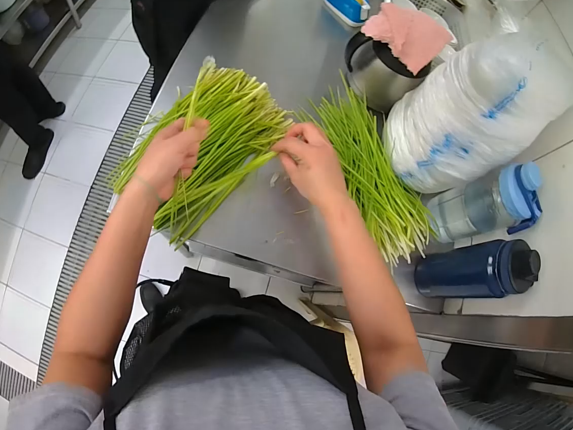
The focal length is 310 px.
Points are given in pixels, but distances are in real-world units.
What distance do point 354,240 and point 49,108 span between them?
169.2 centimetres

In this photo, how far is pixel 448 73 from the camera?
11.89 inches

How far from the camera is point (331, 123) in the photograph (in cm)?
51.0

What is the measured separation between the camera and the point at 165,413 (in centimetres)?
17.6

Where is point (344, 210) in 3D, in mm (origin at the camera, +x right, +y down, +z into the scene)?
(73, -6, 388)

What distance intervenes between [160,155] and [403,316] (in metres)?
0.332

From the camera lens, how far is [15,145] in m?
1.210

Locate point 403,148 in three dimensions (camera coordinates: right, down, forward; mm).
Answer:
(185, -103, 459)

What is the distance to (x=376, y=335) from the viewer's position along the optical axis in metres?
0.344

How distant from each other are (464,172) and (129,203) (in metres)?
0.427

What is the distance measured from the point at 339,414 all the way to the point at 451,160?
0.340 metres

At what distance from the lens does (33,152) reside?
3.804ft

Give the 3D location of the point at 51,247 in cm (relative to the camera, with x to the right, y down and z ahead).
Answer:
(-106.8, 14.4, 113.5)

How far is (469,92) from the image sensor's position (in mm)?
275

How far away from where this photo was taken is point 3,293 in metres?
1.004

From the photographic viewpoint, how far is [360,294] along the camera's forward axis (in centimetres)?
37.1
